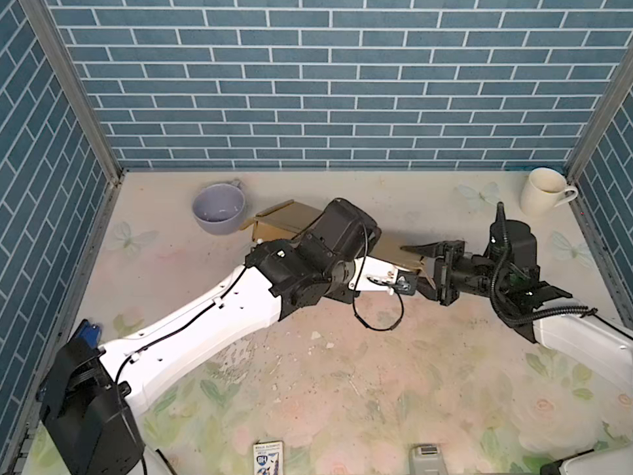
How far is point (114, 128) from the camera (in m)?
1.18
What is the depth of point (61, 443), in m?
0.45
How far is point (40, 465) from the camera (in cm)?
80.4
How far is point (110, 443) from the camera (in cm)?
42.7
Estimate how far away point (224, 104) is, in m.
1.12
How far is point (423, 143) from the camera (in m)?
1.22
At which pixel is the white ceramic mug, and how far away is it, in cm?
(544, 189), 109.2 cm
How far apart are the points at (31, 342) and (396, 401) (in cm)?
70.7
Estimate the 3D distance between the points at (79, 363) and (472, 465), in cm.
65.7
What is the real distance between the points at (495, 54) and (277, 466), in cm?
90.7
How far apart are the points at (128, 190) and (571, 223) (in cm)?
109.0
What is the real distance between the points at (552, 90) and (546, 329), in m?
0.68
